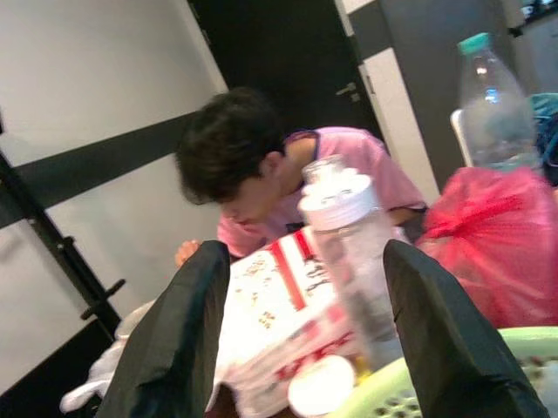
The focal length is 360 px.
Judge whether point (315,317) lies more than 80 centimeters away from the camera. nope
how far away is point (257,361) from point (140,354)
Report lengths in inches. 14.2 inches
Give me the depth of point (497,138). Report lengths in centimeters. 42.6 centimeters
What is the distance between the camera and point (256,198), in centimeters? 66.1 centimeters
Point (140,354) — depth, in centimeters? 6.2 centimeters
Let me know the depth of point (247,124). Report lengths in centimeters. 59.1 centimeters
